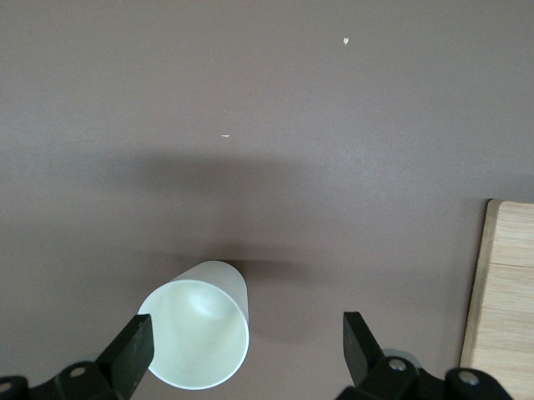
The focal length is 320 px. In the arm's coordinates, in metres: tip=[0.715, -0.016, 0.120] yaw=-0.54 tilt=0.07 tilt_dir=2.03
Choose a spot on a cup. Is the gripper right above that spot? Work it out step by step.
Cup: pixel (198, 310)
Spot straight below the gripper: (262, 259)
Offset right in the image ≈ -0.057 m
Offset up in the image ≈ -0.046 m
Image right, in the arm's axes = (cos(yaw), sin(yaw)) = (cos(-0.54), sin(-0.54)) = (0.858, -0.514)
Image up, in the arm's axes = (-sin(yaw), cos(yaw)) = (0.514, 0.858)
Move = offset right · image right + offset up · image up = -0.057 · (0.858, -0.514) + (-0.046) · (0.514, 0.858) = (-0.073, -0.010) m
Target = tip + move = (0.715, -0.016) + (-0.073, -0.010) = (0.642, -0.026) m
Length of the move = √((-0.073)² + (-0.010)²) = 0.074 m
Lined up (within 0.02 m)? 0.074 ≥ 0.02, so no
